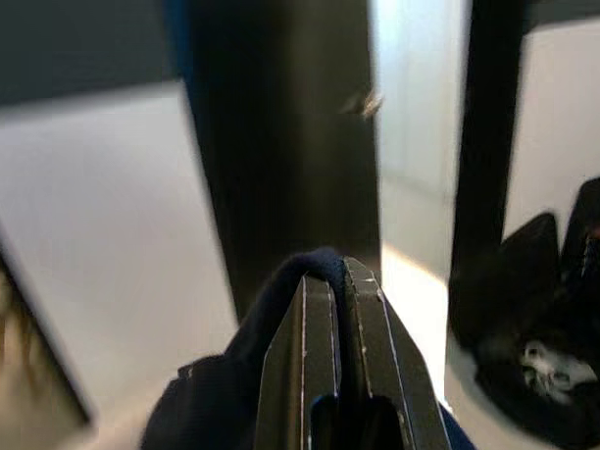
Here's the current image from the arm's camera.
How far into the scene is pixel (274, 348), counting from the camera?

0.076 meters

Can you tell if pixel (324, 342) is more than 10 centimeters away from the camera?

No

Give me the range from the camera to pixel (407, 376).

0.068 meters

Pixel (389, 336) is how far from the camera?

0.074 meters

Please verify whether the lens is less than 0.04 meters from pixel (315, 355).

No

